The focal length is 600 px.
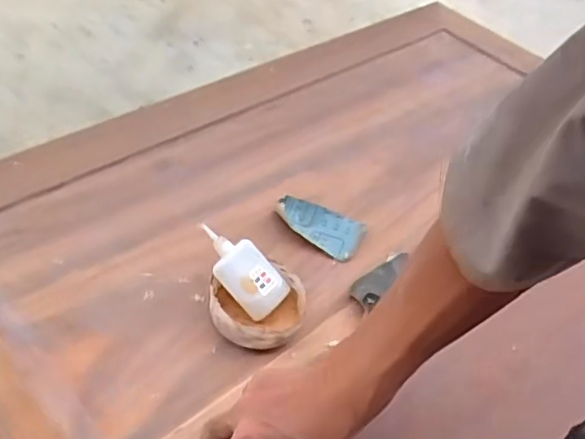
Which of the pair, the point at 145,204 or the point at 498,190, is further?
the point at 145,204

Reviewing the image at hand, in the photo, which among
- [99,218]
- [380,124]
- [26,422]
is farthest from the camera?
[380,124]

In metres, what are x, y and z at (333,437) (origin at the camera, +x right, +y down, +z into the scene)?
(0.030, 0.159, 0.437)

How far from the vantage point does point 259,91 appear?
0.91 m

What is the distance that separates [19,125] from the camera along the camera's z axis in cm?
154.9

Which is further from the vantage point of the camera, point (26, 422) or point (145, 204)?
point (145, 204)

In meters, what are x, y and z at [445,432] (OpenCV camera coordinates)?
(0.140, 0.196, 0.547)

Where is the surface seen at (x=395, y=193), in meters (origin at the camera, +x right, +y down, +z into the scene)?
(0.131, -0.033, 0.759)

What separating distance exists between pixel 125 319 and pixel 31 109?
1146 millimetres

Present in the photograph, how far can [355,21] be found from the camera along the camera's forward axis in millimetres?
2201

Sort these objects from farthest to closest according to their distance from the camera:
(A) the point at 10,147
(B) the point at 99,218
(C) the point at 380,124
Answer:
(A) the point at 10,147
(C) the point at 380,124
(B) the point at 99,218

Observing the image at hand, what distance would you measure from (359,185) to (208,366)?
1.010 ft

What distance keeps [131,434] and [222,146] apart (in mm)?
417

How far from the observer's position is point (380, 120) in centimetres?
87.9

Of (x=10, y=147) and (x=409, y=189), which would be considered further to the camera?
(x=10, y=147)

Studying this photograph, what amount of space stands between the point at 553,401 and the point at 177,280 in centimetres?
40.1

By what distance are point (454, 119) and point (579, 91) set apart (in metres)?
0.61

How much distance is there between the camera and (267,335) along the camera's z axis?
0.56 meters

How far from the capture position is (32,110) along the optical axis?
1.56 meters

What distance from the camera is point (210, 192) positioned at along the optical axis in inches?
30.13

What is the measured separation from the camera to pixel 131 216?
0.71 metres

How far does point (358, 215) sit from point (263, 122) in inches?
8.65

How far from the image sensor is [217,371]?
568 millimetres
